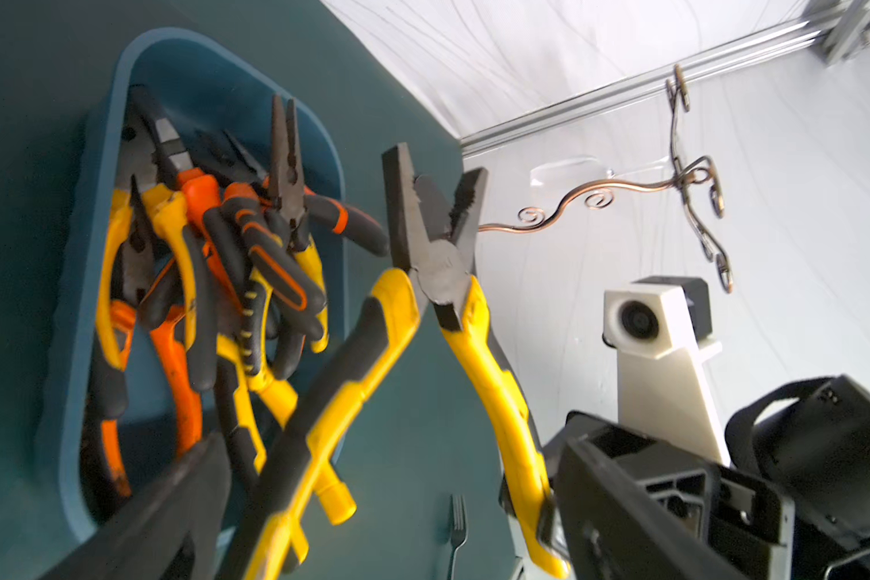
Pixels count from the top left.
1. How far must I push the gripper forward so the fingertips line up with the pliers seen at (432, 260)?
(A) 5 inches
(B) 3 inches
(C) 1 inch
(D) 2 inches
D
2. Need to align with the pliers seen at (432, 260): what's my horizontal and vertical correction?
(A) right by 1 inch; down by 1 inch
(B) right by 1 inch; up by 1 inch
B
